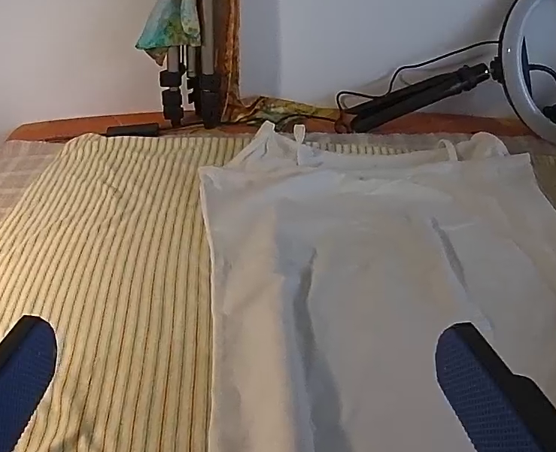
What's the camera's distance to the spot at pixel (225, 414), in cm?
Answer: Maybe 27.5 cm.
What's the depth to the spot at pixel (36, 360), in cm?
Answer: It's about 9.4 cm away.
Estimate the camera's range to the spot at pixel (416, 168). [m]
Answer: The camera is 0.491 m from the spot at pixel (416, 168).
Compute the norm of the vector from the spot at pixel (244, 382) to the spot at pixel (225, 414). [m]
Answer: approx 0.028 m
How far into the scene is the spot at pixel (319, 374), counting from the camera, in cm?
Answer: It's 29.8 cm away.
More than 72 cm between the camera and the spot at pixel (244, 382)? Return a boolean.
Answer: False
